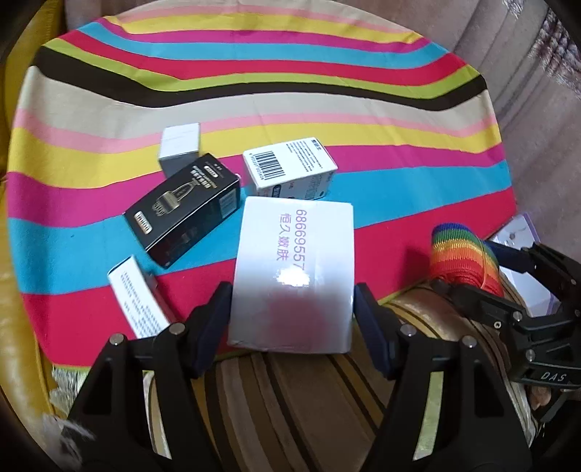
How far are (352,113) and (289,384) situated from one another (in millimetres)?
333

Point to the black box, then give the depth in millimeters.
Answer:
[183, 208], 132 millimeters

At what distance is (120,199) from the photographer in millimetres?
164

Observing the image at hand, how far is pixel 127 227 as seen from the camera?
0.155 meters

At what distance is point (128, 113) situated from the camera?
0.655 feet

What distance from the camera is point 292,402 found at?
8.9cm

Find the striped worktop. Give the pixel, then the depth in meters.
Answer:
(254, 94), 0.275 meters

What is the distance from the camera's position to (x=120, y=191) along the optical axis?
16.8cm

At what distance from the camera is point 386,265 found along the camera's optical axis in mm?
184

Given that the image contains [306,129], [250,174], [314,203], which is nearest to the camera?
[314,203]

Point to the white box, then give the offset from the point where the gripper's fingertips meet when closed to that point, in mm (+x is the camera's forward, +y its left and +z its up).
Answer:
(294, 276), offset (-18, -1, 10)

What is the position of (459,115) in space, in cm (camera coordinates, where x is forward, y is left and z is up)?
(37.9, -40.3, 27.4)

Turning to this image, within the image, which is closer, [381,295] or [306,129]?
[381,295]

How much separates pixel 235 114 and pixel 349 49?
15.52 inches

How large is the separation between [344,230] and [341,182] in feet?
0.351

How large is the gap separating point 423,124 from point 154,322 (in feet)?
1.557

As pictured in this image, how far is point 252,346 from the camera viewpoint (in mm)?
99

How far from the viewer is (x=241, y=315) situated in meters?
0.104

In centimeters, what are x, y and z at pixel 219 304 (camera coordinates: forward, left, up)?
(9.3, 3.3, -3.4)

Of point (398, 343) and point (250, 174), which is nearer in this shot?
point (398, 343)
